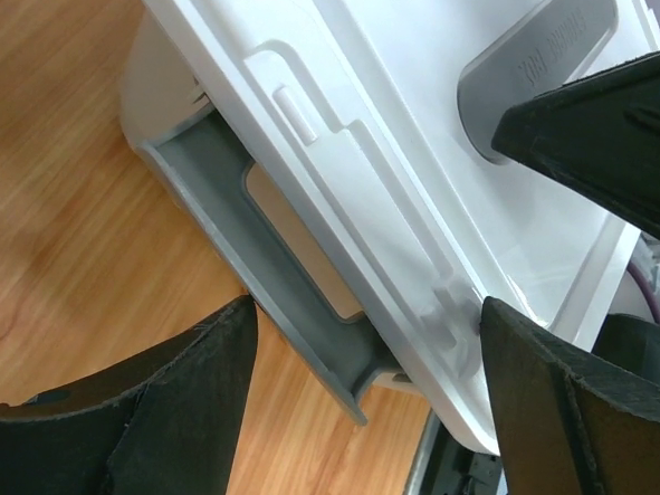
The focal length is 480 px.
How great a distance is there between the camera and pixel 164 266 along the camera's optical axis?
250mm

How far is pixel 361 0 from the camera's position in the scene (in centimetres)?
13.5

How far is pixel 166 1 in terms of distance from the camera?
0.110 meters

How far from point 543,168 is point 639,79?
0.032 m

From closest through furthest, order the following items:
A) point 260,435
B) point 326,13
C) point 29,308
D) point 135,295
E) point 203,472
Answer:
point 203,472, point 326,13, point 29,308, point 135,295, point 260,435

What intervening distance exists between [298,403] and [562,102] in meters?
0.220

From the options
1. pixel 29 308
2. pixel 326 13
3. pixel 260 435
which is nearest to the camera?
pixel 326 13

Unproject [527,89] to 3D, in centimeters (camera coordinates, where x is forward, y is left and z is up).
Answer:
(18.1, -7.7, 6.1)

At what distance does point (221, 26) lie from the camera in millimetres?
112

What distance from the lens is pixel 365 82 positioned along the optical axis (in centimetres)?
13.4

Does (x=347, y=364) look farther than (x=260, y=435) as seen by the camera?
No

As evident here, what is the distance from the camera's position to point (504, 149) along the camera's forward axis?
0.137 metres

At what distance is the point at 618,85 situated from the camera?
0.114m

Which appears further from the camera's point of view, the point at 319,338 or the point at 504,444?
the point at 319,338

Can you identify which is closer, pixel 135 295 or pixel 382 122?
pixel 382 122

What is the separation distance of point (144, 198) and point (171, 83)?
117 mm

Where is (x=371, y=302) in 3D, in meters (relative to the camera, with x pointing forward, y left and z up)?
(0.133, -0.012, -0.015)

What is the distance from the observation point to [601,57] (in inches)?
8.81

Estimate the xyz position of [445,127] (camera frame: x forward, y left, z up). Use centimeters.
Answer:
(15.0, -3.6, 3.8)

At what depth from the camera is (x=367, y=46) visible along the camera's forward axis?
13.5 centimetres

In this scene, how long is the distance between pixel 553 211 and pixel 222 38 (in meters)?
0.135

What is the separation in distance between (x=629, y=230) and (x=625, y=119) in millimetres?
124

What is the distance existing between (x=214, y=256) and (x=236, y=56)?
0.164m
